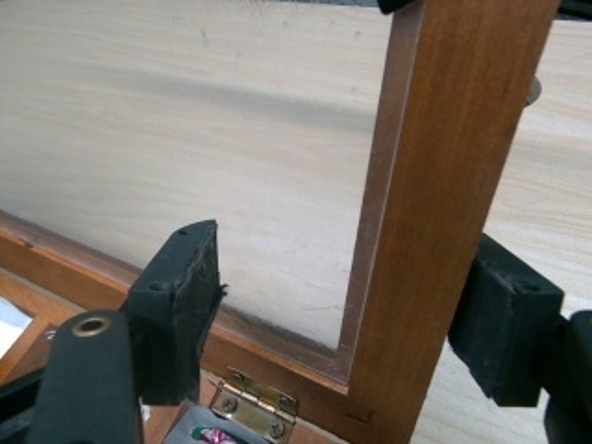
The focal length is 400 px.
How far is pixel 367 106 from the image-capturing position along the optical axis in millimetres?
267

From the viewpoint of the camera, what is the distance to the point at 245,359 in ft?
0.412

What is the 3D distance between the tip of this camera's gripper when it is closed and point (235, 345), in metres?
0.041

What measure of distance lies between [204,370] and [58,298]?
70 mm

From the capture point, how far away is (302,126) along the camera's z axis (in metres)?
0.264

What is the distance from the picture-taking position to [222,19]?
362 millimetres

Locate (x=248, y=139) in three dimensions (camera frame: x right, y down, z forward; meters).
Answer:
(-0.031, -0.054, 0.264)

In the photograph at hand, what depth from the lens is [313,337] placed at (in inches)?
7.14

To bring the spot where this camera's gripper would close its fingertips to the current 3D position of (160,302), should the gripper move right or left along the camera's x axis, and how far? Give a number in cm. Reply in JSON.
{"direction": "left", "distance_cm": 3.0}

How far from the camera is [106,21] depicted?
15.46 inches

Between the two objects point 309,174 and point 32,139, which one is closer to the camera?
point 309,174

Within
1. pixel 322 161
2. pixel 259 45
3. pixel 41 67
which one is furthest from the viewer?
pixel 41 67

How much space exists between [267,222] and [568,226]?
151 millimetres

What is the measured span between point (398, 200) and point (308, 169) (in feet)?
0.575

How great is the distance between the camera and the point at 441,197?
67 millimetres

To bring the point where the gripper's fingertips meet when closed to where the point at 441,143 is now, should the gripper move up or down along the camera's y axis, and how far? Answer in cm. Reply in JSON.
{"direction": "up", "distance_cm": 2.1}

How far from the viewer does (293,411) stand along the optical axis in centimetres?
11.6

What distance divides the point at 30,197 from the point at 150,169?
83mm

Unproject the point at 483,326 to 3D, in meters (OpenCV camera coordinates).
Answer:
(0.035, 0.020, 0.076)

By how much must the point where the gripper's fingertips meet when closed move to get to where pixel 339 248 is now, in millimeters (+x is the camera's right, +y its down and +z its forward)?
(16, 5, 95)

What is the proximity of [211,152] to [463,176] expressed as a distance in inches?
8.55

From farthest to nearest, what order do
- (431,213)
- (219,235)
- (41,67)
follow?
(41,67) → (219,235) → (431,213)

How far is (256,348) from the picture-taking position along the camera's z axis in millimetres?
126

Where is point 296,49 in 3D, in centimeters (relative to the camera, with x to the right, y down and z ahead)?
(0.1, -13.7, 31.7)

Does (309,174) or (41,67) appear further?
(41,67)

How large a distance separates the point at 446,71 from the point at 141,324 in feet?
0.213

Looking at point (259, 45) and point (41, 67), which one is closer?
point (259, 45)
